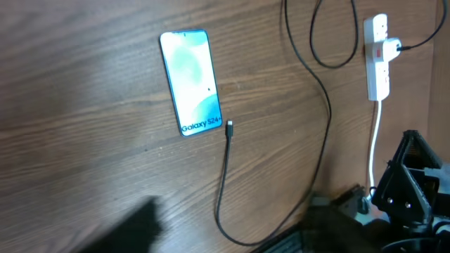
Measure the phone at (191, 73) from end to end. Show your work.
Actual span ≈ 15.7 cm
Opposite edges: (182, 31), (203, 130)
Span in the image = sqrt((203 - 182)^2 + (130 - 31)^2) = 101 px
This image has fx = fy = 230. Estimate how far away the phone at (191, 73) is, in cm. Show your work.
Depth = focal length * actual span / span in the image = 230 * 15.7 / 101 = 35.8 cm
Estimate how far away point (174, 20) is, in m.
0.338
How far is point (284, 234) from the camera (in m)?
0.528
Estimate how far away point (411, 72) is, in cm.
69.0
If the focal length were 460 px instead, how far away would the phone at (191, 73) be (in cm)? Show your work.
Depth = focal length * actual span / span in the image = 460 * 15.7 / 101 = 71.5 cm
